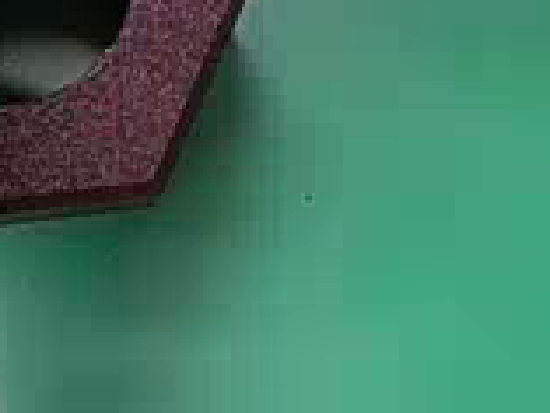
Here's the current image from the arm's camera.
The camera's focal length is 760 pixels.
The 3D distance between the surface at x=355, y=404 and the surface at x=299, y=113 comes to 9 cm.
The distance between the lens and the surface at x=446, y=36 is 24 cm.
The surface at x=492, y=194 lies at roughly 24 cm from the camera.
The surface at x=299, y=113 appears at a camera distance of 24 cm.
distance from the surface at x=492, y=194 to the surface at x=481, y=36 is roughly 5 cm
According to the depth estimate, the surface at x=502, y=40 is 24 cm from the camera.
